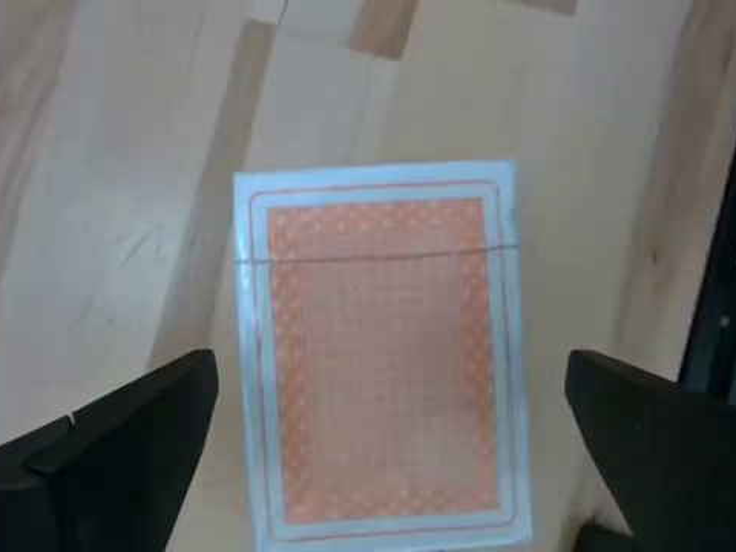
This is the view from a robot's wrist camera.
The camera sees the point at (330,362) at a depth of 0.133 m.
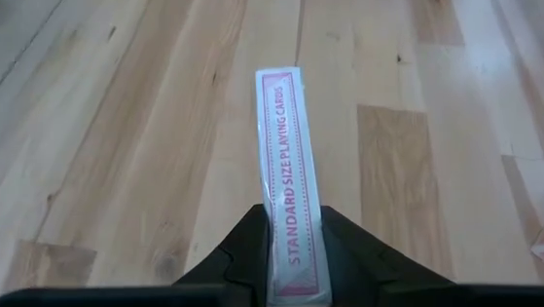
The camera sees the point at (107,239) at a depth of 0.156 m.
